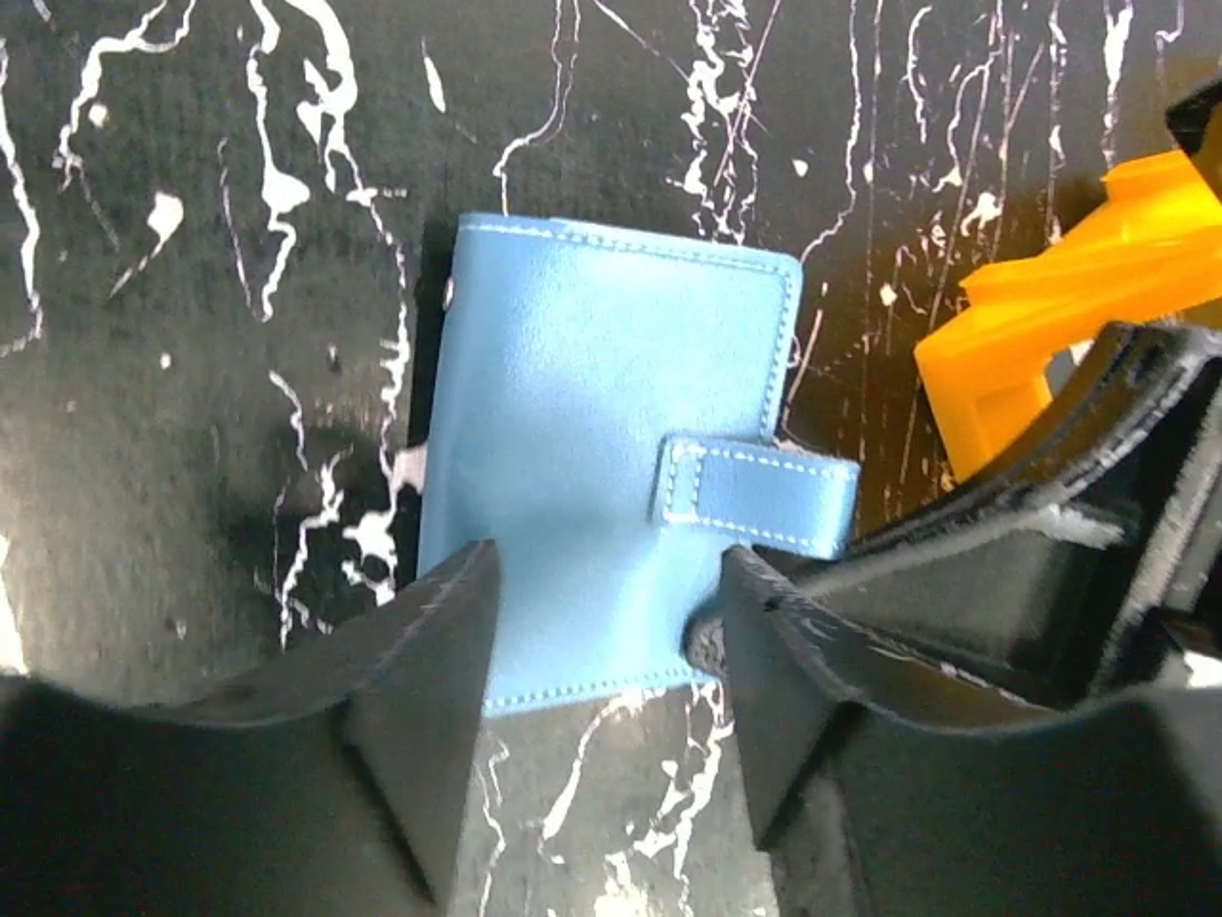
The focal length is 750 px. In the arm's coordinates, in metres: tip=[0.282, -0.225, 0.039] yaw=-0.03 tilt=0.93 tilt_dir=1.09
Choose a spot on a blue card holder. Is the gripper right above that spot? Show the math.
Blue card holder: pixel (613, 363)
Spot straight below the gripper: (571, 550)
Offset right in the picture ≈ 0.006 m
Offset up in the picture ≈ 0.039 m
Picture right, in the arm's axes = (cos(yaw), sin(yaw)) = (cos(-0.03), sin(-0.03)) = (1.000, -0.030)
Picture up, in the arm's axes = (-sin(yaw), cos(yaw)) = (0.030, 1.000)
Move = offset right · picture right + offset up · picture up = 0.006 · (1.000, -0.030) + 0.039 · (0.030, 1.000) = (0.007, 0.039) m
Goal = tip + move = (0.282, -0.225) + (0.007, 0.039) = (0.289, -0.186) m
Length of the move = √(0.007² + 0.039²) = 0.040 m
Lined up (within 0.02 m)? 0.040 ≥ 0.02, so no
